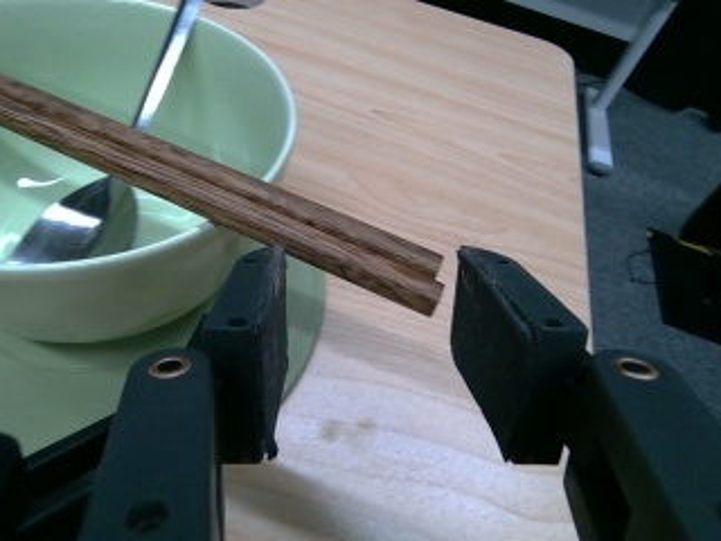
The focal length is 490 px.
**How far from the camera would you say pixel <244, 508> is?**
About 13.5 cm.

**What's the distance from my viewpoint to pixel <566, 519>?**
I'd say 15.4 cm.

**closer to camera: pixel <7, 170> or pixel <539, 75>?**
That's pixel <7, 170>.

